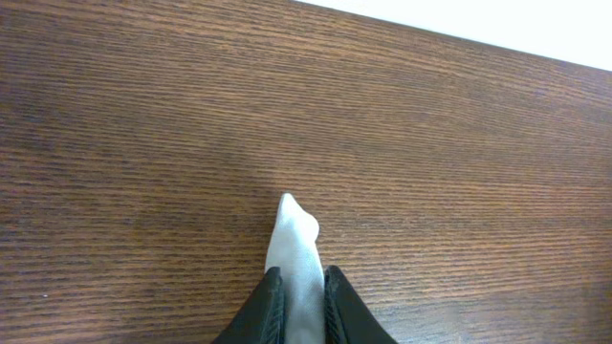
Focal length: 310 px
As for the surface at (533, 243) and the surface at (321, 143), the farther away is the surface at (533, 243).
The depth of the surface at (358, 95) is 0.160 m.
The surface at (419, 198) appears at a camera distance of 0.161 m.
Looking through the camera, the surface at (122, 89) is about 0.125 m away.
